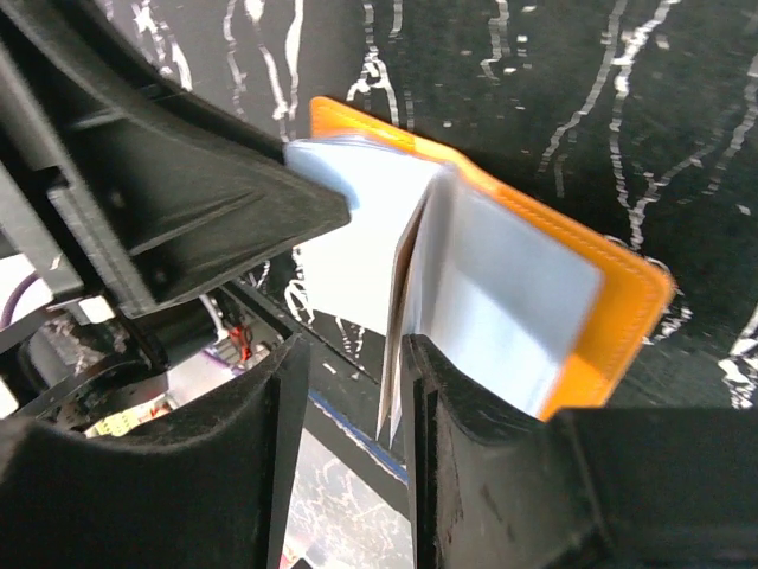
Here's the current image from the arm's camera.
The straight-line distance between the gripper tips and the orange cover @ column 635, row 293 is 8.3 centimetres.
